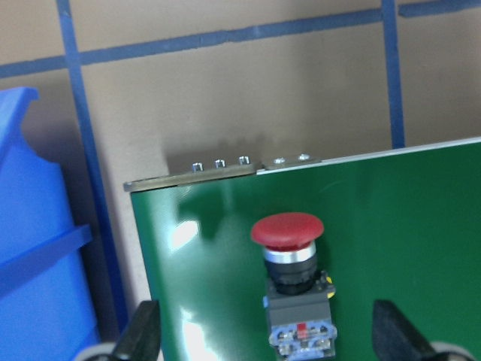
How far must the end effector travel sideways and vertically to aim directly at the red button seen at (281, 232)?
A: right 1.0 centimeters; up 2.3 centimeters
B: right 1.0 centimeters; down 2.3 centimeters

A

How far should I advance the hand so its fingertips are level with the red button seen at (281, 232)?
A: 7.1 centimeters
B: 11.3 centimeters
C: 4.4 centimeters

C

